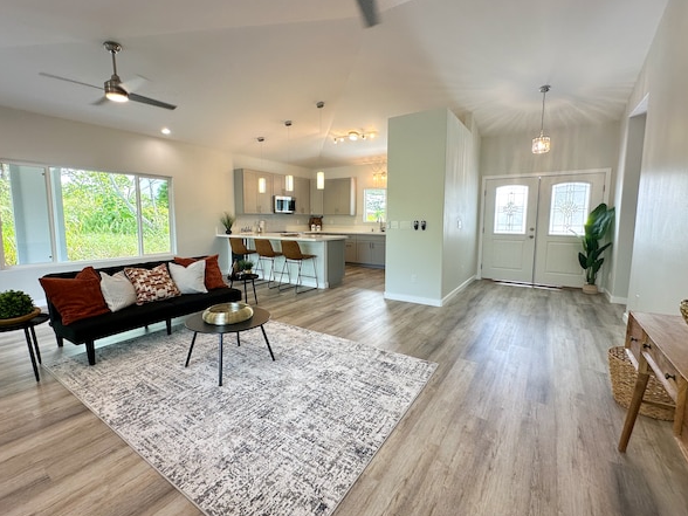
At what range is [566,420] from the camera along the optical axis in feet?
6.73

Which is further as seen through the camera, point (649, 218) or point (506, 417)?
point (649, 218)

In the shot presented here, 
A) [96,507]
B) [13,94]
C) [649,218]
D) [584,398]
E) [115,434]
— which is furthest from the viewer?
[13,94]

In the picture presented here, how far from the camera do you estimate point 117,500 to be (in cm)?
144

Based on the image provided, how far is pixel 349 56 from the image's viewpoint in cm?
391

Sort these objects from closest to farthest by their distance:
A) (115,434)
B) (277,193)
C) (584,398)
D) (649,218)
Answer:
(115,434), (584,398), (649,218), (277,193)

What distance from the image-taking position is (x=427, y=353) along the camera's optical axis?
2989mm

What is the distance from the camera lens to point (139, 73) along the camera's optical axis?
3582 millimetres

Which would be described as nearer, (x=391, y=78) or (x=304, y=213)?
(x=391, y=78)

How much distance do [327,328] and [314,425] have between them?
1.70 m

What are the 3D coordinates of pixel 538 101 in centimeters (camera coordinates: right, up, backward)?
(284, 230, -457)

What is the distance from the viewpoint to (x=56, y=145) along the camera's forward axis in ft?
14.3

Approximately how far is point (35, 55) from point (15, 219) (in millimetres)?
2336

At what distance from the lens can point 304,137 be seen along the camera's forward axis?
6.47 metres

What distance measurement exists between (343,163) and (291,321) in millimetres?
5715

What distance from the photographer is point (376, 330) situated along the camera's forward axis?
11.7 ft

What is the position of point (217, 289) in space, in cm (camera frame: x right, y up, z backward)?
(-156, -38, -375)

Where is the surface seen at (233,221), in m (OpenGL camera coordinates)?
(-2.50, 0.83, -6.89)

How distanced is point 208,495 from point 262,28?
3.99 metres

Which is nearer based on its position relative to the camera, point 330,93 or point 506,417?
point 506,417

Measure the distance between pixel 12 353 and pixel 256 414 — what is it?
2.71m

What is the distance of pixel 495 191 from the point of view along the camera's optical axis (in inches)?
245

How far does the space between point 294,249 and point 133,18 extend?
11.4ft
